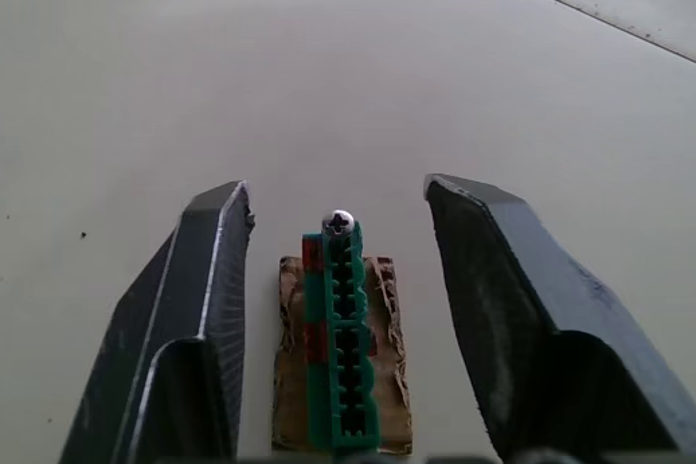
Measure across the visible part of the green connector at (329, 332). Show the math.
Physical size ≈ 1.3 cm
Opposite edges: (305, 334), (370, 330)
Size in the image = sqrt((370 - 305)^2 + (334 - 330)^2) = 65 px
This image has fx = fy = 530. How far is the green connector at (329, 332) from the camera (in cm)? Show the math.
Depth = focal length * physical size / size in the image = 530 * 1.3 / 65 = 10.6 cm
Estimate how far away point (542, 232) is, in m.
0.071
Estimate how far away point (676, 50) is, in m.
0.164
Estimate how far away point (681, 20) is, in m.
0.171
